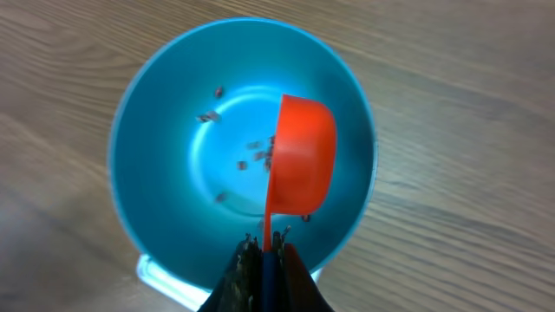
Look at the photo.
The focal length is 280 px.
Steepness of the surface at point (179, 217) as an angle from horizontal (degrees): 66
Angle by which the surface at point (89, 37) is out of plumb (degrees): 90
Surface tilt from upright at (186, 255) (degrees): 14
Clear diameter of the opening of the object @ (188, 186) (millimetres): 155
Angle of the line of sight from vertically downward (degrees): 12
